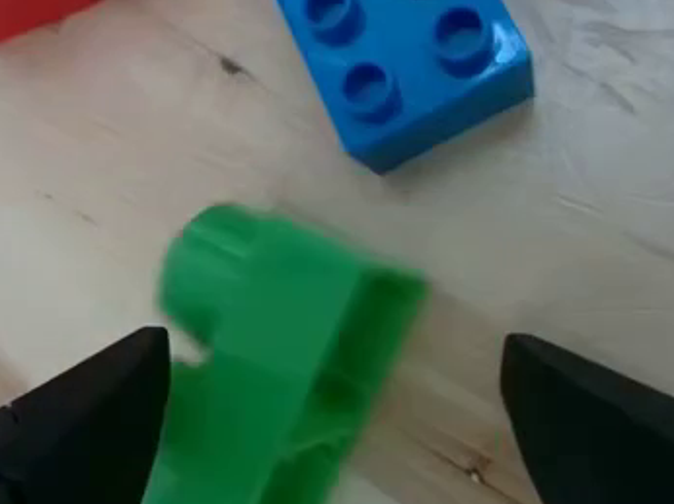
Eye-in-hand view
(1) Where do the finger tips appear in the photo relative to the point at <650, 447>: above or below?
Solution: above
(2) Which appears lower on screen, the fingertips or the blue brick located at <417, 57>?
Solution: the fingertips
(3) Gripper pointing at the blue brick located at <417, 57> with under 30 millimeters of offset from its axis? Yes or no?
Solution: no
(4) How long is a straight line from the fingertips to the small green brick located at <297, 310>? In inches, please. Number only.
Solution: 0.5
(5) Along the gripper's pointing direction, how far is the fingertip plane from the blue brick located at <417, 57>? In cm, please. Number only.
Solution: 1.0
